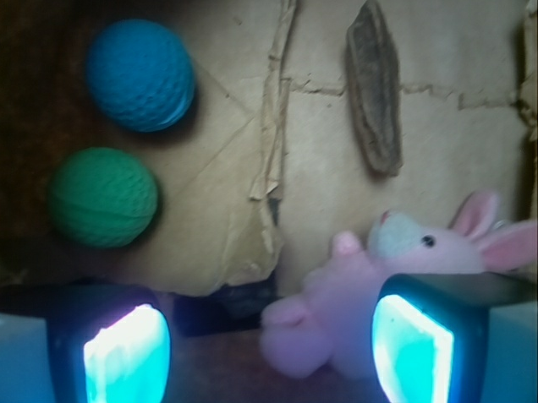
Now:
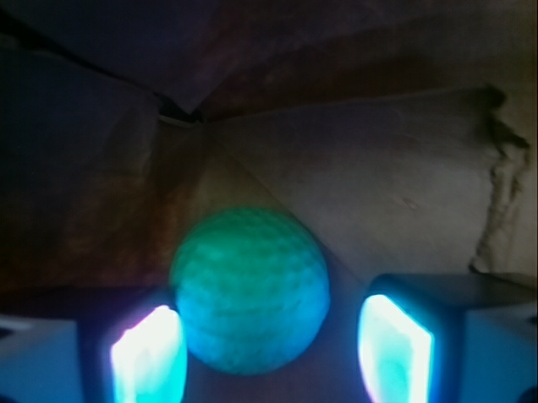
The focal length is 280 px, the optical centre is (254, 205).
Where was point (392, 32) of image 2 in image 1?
out of view
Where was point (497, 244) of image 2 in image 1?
[287, 43]
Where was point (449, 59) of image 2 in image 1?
out of view
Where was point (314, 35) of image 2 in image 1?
out of view
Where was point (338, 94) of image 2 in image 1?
out of view
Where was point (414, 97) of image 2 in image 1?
out of view
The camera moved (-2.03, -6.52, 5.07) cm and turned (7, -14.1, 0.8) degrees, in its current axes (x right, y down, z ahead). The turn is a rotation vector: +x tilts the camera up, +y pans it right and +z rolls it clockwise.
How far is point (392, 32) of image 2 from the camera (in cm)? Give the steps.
Match in image 1: out of view, so can't triangulate
Depth by eye ≈ 7.6 cm
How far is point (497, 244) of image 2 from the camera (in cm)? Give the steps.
Match in image 1: (287, 43)
Lens distortion: too large to triangulate
Depth by eye ≈ 6.7 cm
